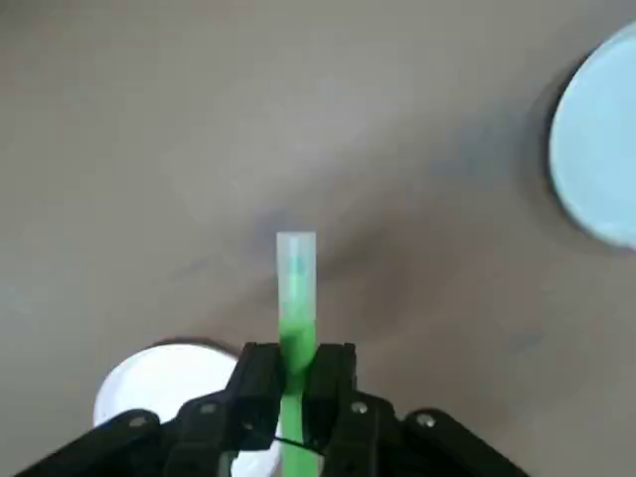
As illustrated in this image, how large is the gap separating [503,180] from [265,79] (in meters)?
0.225

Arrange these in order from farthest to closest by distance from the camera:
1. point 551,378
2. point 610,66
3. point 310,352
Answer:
point 551,378 → point 610,66 → point 310,352

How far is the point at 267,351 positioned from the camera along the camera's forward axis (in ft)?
0.438

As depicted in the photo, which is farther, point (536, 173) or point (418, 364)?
point (418, 364)

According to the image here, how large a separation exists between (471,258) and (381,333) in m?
0.109

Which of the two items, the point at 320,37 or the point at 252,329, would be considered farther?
the point at 252,329

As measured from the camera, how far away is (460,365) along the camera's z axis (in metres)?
0.371

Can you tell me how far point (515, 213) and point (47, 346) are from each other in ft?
1.536

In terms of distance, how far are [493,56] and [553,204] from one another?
5.46 inches

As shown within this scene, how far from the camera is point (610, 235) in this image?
33.3 cm

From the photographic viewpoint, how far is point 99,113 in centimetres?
33.8

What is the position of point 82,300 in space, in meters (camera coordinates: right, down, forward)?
(-0.231, 0.056, 0.371)

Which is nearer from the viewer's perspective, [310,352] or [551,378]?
[310,352]

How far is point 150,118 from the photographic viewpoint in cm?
33.7

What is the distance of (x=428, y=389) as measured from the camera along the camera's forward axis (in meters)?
0.376

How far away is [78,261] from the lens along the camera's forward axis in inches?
14.32

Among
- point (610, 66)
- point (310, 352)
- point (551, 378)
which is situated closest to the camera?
point (310, 352)

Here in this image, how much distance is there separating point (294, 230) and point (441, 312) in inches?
6.23

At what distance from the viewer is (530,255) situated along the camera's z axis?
349 millimetres

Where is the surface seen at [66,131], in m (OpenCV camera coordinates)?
(-0.228, -0.100, 0.341)

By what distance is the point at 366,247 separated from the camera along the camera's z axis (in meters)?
0.353

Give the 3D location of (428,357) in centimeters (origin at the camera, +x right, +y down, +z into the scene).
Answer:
(10.4, 11.1, 37.0)

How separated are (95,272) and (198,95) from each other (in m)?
0.193
